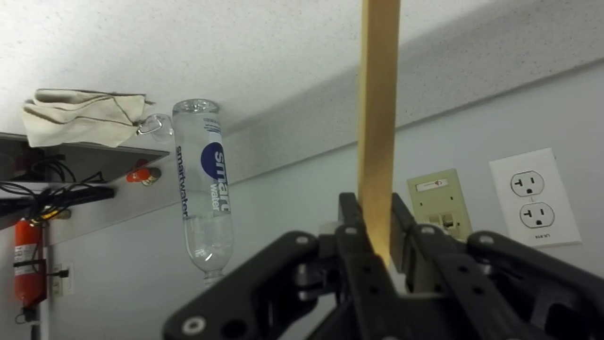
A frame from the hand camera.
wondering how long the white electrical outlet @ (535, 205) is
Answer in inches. 4.4 inches
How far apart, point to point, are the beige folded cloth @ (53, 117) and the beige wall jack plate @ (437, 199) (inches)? 22.2 inches
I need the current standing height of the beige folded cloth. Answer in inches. 1.2 inches
